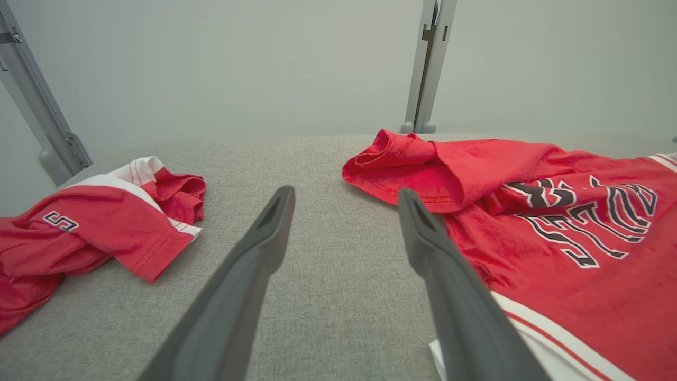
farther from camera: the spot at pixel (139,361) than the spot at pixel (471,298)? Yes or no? Yes.
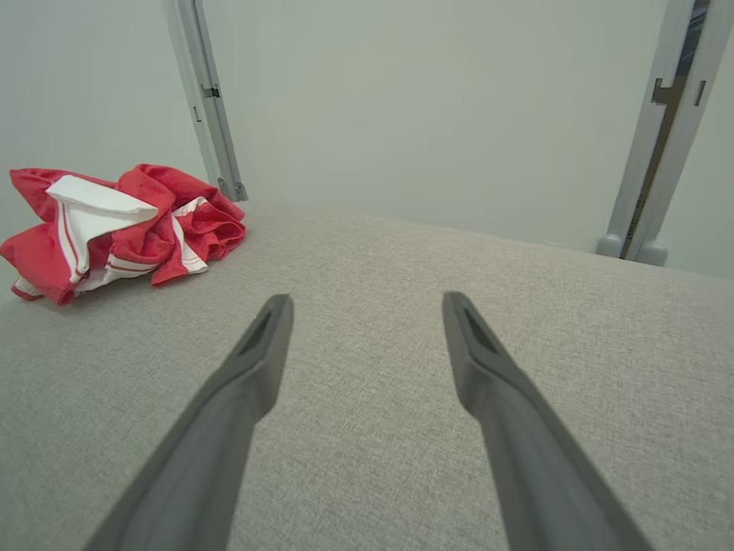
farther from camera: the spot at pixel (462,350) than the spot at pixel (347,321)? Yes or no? No.
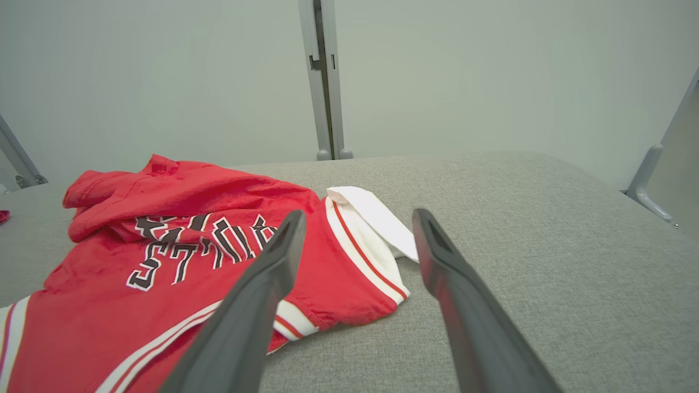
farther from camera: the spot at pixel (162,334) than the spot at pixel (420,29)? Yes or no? No.
